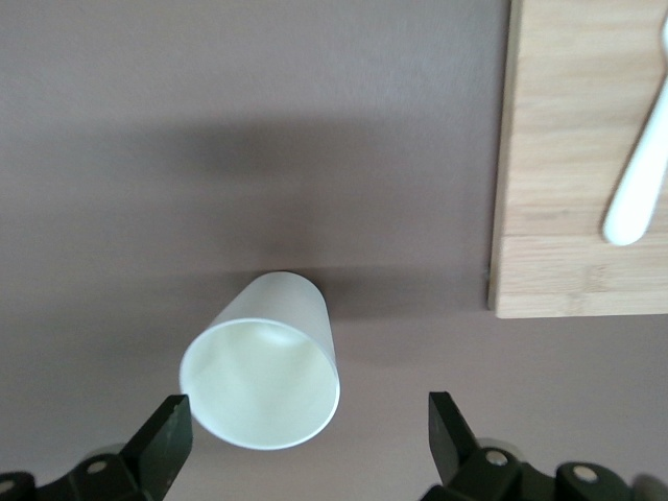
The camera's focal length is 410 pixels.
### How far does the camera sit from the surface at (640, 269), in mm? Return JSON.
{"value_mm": 238}

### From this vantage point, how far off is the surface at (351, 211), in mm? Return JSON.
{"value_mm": 245}

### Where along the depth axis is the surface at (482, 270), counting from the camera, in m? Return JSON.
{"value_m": 0.256}

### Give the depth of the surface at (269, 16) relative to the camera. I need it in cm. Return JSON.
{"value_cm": 21.1}

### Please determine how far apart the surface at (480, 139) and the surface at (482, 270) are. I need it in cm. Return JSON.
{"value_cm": 8.1}

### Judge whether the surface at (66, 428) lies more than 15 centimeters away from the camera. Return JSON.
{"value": true}

